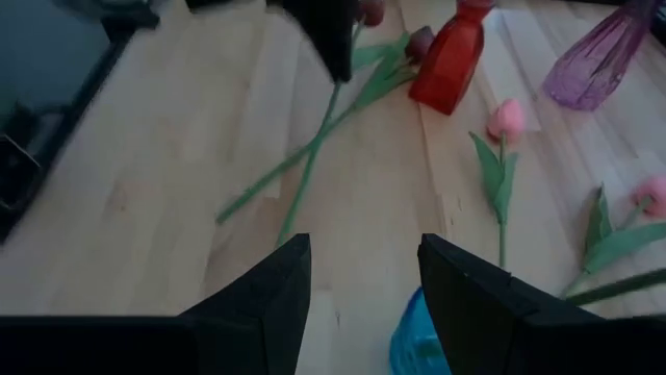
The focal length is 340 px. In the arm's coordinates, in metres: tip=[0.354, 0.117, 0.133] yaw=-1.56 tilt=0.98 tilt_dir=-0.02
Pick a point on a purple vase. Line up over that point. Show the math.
Purple vase: at (584, 78)
Where the gripper would land: (341, 341)
Offset right in the image: about 0.266 m
Offset up in the image: about 0.265 m
Image right, in the arm's axes = (cos(yaw), sin(yaw)) = (cos(-1.56), sin(-1.56)) = (0.011, -1.000)
Image up, in the arm's axes = (-sin(yaw), cos(yaw)) = (1.000, 0.011)
Move = offset right * image right + offset up * image up = 0.266 * (0.011, -1.000) + 0.265 * (1.000, 0.011) = (0.268, -0.263) m
New position = tip + move = (0.354, 0.117) + (0.268, -0.263) = (0.622, -0.146) m
Length of the move = sqrt(0.268^2 + (-0.263)^2) = 0.375 m
Lined up already (within 0.02 m)? 0.375 >= 0.02, so no
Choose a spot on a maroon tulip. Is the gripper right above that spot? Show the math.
Maroon tulip: at (424, 32)
Where the gripper would land: (341, 341)
Offset right in the image: about 0.093 m
Offset up in the image: about 0.322 m
Image right, in the arm's axes = (cos(yaw), sin(yaw)) = (cos(-1.56), sin(-1.56)) = (0.011, -1.000)
Image up, in the arm's axes = (-sin(yaw), cos(yaw)) = (1.000, 0.011)
Move = offset right * image right + offset up * image up = 0.093 * (0.011, -1.000) + 0.322 * (1.000, 0.011) = (0.323, -0.089) m
New position = tip + move = (0.354, 0.117) + (0.323, -0.089) = (0.677, 0.028) m
Length of the move = sqrt(0.323^2 + (-0.089)^2) = 0.335 m
Lined up (within 0.02 m)? 0.335 >= 0.02, so no
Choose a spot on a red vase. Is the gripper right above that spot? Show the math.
Red vase: at (440, 84)
Where the gripper would land: (341, 341)
Offset right in the image: about 0.102 m
Offset up in the image: about 0.240 m
Image right, in the arm's axes = (cos(yaw), sin(yaw)) = (cos(-1.56), sin(-1.56)) = (0.011, -1.000)
Image up, in the arm's axes = (-sin(yaw), cos(yaw)) = (1.000, 0.011)
Move = offset right * image right + offset up * image up = 0.102 * (0.011, -1.000) + 0.240 * (1.000, 0.011) = (0.241, -0.099) m
New position = tip + move = (0.354, 0.117) + (0.241, -0.099) = (0.595, 0.018) m
Length of the move = sqrt(0.241^2 + (-0.099)^2) = 0.261 m
Lined up (within 0.02 m)? 0.261 >= 0.02, so no
